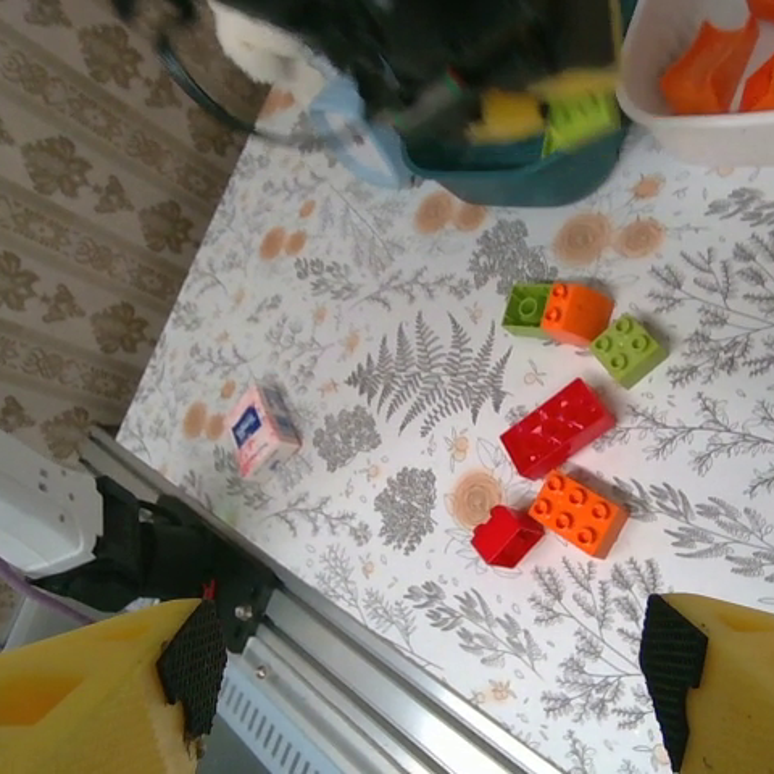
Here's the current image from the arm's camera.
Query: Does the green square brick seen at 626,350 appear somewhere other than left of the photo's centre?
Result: yes
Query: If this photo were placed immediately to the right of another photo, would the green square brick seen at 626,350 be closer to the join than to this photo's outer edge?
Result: no
